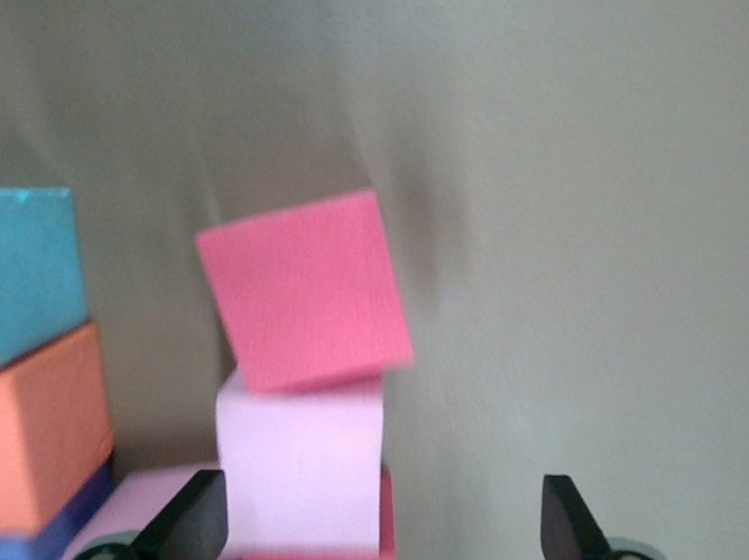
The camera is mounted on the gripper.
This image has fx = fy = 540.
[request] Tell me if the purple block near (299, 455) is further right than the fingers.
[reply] no
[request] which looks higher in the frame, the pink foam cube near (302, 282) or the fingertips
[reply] The pink foam cube near (302, 282) is higher in the frame.
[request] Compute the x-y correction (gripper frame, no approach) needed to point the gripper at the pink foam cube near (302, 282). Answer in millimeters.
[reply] Move 27 mm left and 67 mm up.
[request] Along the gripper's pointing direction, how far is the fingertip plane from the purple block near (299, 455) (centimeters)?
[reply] The purple block near (299, 455) is 2.2 cm ahead.
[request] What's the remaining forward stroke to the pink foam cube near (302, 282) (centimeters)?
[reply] It's 1.4 cm.
